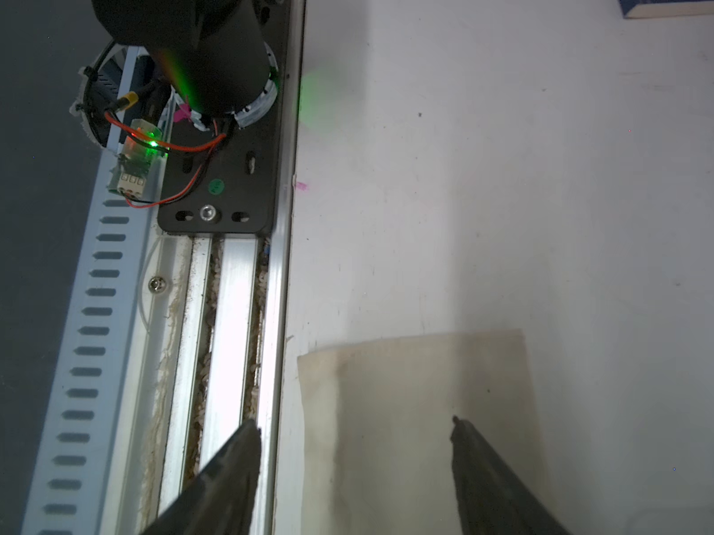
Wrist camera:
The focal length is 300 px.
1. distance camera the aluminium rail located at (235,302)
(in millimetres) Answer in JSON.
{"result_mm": 183}
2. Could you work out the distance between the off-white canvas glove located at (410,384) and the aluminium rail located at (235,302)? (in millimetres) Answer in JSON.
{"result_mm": 113}
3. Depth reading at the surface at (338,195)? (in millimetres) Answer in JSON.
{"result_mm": 197}
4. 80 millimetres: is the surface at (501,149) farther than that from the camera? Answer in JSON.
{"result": true}
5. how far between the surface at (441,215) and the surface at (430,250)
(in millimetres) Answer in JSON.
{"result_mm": 23}
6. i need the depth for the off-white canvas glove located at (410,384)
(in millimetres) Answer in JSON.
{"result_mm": 165}
